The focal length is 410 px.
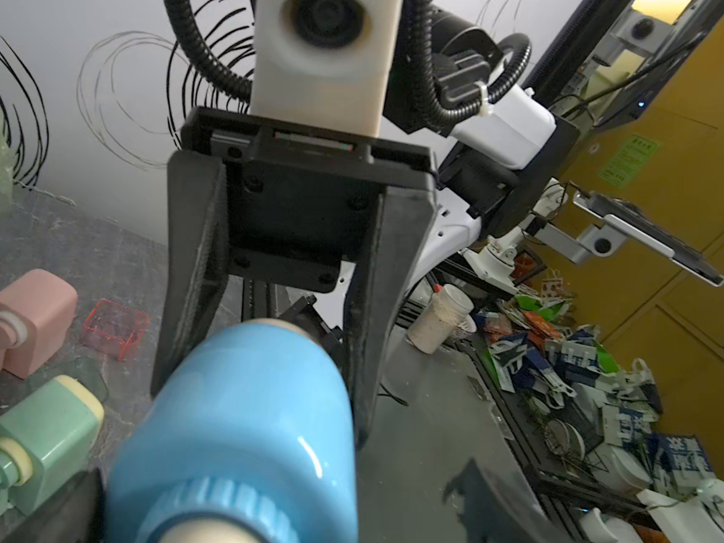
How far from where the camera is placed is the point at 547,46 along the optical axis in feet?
2.231

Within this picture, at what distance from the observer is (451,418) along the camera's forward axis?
75.3 cm

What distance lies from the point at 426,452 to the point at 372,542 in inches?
7.48

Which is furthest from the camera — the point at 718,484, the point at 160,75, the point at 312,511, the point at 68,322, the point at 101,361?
the point at 718,484

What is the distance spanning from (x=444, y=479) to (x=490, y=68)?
0.528 metres

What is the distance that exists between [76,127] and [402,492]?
2.233ft

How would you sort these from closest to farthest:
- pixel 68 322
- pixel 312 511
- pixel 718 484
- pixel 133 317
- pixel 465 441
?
pixel 312 511, pixel 68 322, pixel 133 317, pixel 465 441, pixel 718 484

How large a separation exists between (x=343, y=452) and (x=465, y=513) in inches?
1.25

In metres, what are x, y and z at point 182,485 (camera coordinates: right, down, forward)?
(-0.033, 0.037, 0.072)

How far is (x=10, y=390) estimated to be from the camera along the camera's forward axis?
34.1 centimetres

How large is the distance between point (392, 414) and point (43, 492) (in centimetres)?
47.8

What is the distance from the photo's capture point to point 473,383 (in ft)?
2.920

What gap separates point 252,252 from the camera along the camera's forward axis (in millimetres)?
178

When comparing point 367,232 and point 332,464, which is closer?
point 332,464

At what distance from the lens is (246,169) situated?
0.490 ft

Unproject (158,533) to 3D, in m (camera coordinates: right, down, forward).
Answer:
(-0.036, 0.043, 0.069)

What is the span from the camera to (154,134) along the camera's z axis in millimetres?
597

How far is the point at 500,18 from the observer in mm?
640

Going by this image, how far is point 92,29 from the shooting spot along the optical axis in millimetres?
504

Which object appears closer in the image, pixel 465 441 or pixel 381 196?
pixel 381 196

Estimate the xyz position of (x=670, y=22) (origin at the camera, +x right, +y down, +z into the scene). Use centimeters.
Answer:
(40.3, -31.6, 63.6)

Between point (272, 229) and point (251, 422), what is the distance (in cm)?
10.7

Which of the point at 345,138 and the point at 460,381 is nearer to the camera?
the point at 345,138
